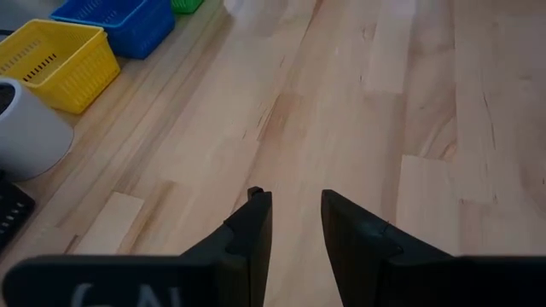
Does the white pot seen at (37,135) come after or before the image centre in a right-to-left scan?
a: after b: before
a
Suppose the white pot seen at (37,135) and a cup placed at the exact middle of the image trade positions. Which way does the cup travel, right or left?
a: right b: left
b
